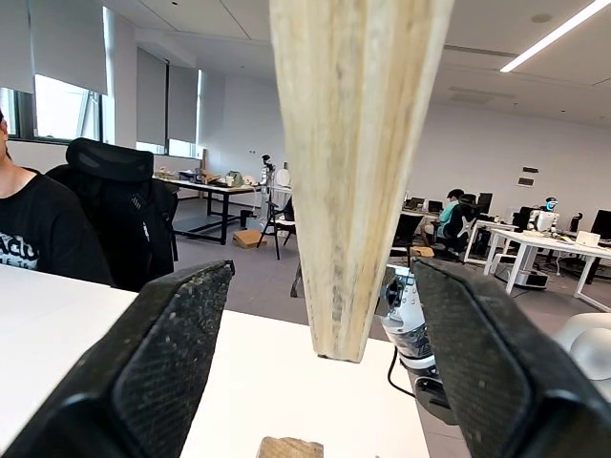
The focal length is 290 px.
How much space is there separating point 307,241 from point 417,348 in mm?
280

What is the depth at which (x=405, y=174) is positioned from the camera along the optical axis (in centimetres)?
7.8

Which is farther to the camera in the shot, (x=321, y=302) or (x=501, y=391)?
(x=321, y=302)

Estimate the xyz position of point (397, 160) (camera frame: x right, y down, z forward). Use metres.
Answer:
(0.022, -0.023, 0.076)

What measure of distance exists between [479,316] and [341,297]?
5.6 cm

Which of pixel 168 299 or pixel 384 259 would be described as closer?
pixel 168 299

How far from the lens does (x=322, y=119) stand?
0.234 ft

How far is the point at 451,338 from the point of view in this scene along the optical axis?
0.074 meters

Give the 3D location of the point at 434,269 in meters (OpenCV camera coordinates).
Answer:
(0.036, 0.007, 0.086)

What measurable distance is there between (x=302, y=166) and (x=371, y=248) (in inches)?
1.38

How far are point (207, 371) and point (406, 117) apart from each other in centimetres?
8.4

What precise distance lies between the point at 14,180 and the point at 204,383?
1.067m

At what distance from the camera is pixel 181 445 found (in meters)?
0.066

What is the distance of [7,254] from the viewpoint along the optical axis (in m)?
0.785

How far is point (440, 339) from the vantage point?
81 millimetres

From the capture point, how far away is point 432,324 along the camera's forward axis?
87 mm

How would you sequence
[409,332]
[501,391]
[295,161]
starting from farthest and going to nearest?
[409,332]
[295,161]
[501,391]

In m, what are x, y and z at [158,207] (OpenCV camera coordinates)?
(-0.661, -0.168, 1.231)

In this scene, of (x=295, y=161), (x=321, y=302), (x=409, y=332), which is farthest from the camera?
(x=409, y=332)

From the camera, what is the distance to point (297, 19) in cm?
5.8

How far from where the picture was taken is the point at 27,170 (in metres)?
0.812

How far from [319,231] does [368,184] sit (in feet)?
0.074

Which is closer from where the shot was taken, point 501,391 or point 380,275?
point 501,391
